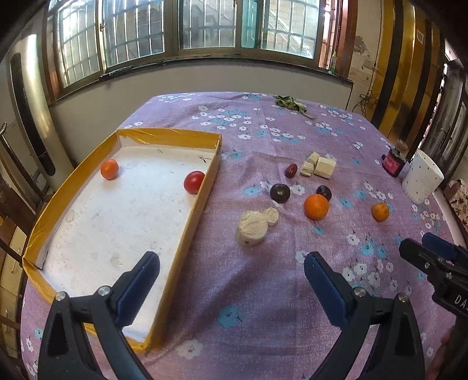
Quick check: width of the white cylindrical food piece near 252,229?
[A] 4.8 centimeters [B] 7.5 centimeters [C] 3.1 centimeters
[C]
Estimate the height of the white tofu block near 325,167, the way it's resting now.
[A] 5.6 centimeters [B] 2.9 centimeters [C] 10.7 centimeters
[B]
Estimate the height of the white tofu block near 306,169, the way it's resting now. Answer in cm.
2.1 centimeters
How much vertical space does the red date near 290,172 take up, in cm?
1.6 centimeters
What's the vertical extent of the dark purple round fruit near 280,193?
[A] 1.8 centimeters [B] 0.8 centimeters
[A]
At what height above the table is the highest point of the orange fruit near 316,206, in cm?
2.7 centimeters
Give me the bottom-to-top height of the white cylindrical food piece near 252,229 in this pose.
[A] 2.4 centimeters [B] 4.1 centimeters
[A]
